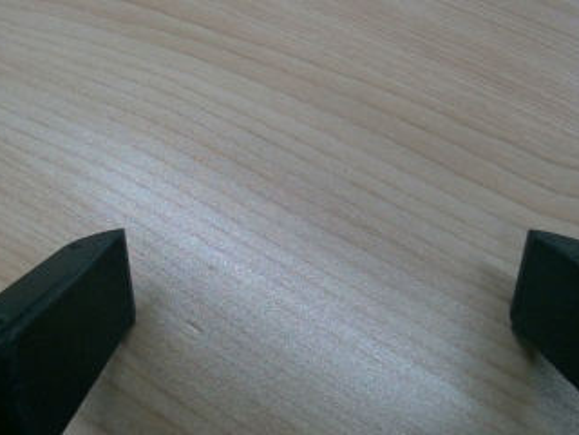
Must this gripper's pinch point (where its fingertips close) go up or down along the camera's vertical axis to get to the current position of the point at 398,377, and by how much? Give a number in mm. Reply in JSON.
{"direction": "down", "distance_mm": 30}

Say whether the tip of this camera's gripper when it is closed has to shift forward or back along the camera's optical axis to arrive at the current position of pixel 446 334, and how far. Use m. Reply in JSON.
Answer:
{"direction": "back", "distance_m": 0.019}

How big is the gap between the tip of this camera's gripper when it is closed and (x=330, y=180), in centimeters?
1.7

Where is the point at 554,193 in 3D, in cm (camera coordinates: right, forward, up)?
(7.5, 11.1, 0.7)

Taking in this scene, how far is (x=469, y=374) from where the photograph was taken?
90mm

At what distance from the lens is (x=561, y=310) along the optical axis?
0.07 m

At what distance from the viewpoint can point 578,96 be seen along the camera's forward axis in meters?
0.13

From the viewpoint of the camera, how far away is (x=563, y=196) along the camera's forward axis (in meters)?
0.11

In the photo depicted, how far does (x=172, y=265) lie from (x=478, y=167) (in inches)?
3.57

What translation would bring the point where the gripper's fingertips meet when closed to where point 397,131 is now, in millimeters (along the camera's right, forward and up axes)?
(25, 9, 33)

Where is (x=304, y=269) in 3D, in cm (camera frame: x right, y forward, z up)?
(0.4, 10.1, -1.3)

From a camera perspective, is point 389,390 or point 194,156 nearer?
point 389,390

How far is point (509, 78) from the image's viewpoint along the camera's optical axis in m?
0.13

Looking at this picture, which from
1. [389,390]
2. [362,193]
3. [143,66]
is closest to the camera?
[389,390]

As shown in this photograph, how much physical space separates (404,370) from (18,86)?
146 millimetres

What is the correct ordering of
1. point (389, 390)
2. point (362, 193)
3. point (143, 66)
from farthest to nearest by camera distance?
point (143, 66) > point (362, 193) > point (389, 390)

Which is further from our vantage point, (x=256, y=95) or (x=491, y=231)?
(x=256, y=95)

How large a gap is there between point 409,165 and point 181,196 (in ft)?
0.22

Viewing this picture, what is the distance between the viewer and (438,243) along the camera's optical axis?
10.4cm

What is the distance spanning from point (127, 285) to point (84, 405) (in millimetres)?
32

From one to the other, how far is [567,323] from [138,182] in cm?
10.7

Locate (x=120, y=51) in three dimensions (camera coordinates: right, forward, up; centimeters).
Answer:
(-5.9, 13.7, 5.8)

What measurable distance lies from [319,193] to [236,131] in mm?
33

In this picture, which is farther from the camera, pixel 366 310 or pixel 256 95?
pixel 256 95

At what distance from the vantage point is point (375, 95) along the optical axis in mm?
128

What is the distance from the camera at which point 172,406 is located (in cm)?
8.7

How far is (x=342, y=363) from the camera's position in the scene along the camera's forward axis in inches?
3.58
